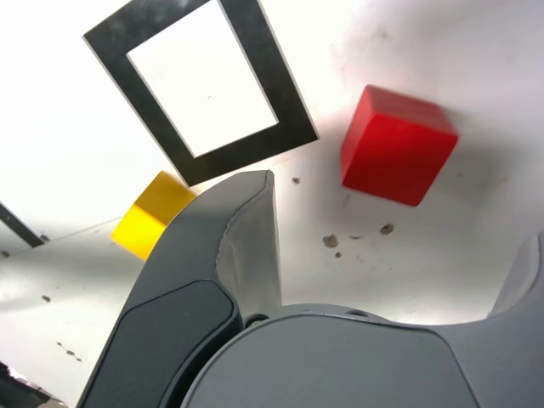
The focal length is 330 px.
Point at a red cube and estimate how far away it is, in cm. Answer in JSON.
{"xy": [401, 138], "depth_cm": 14.5}
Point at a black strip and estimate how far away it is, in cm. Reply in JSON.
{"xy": [14, 220], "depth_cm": 28.8}
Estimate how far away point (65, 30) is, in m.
0.182
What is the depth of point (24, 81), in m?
0.206
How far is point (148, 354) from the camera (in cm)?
6.2
